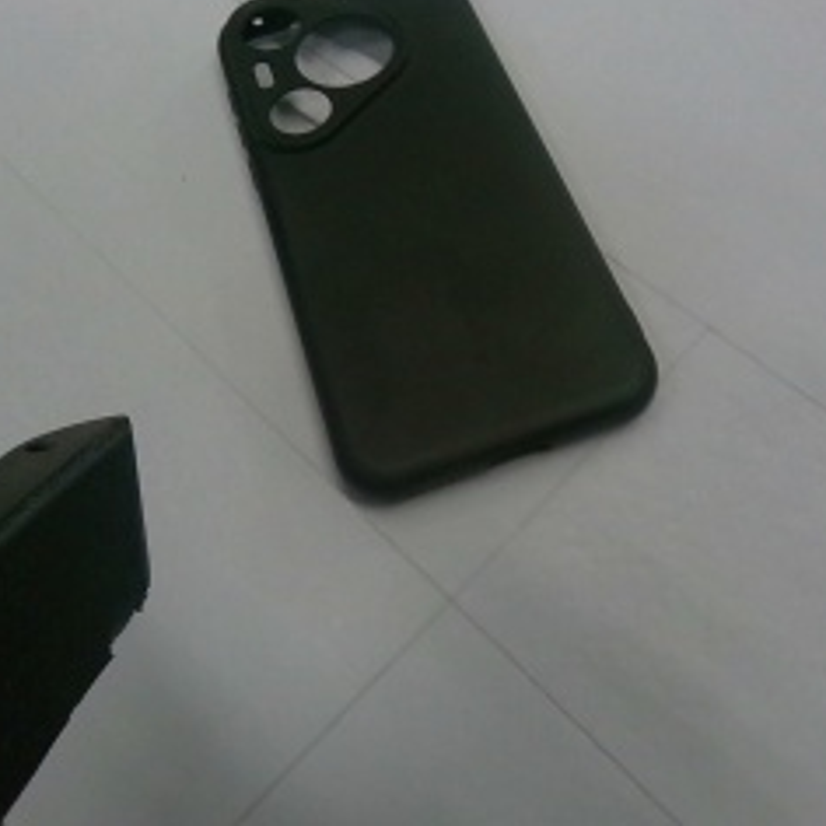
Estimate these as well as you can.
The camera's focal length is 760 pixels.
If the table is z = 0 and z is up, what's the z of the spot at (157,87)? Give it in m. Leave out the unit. 0.000
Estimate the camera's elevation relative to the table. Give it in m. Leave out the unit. 0.172
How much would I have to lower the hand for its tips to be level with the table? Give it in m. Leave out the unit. 0.066
